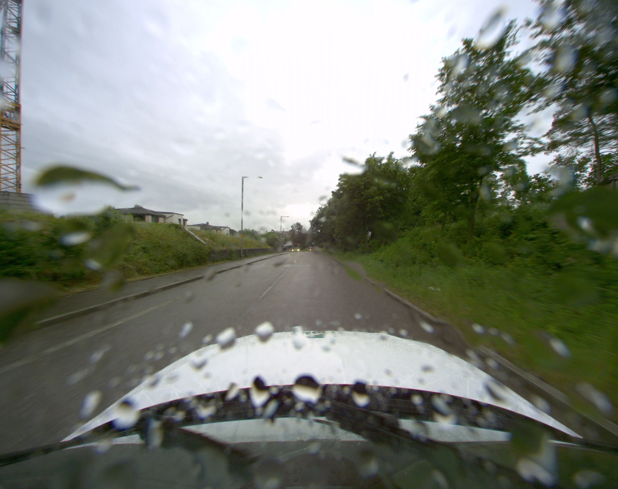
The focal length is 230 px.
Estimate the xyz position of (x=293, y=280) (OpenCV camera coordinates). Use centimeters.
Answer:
(-81, 150, 940)

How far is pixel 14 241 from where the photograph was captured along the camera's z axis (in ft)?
18.8

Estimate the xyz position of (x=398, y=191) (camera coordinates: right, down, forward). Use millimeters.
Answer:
(7484, -4494, 20340)

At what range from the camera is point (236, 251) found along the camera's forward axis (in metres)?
22.4

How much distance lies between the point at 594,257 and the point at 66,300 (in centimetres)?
1222

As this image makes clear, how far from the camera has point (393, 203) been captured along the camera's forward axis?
20.0m

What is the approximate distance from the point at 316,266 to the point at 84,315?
36.8 feet

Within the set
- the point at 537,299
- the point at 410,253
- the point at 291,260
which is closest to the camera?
the point at 537,299

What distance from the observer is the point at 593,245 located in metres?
4.42

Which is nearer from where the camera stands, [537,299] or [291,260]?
[537,299]

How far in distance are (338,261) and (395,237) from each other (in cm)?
649

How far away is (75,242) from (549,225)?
14.0m

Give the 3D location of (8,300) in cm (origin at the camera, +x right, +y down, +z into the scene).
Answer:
(-710, 133, 539)

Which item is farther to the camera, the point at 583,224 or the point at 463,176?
the point at 463,176

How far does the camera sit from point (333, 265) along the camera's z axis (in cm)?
1593

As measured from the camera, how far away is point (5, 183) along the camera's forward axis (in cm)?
1830

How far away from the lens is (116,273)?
862 cm

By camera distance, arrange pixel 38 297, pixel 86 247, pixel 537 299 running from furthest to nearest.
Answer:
pixel 86 247 > pixel 38 297 > pixel 537 299

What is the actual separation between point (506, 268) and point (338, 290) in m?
4.25

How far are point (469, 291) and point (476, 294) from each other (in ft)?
0.95

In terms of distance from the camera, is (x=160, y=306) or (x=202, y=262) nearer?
(x=160, y=306)

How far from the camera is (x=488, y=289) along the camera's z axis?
4.86 meters

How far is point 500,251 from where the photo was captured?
645cm
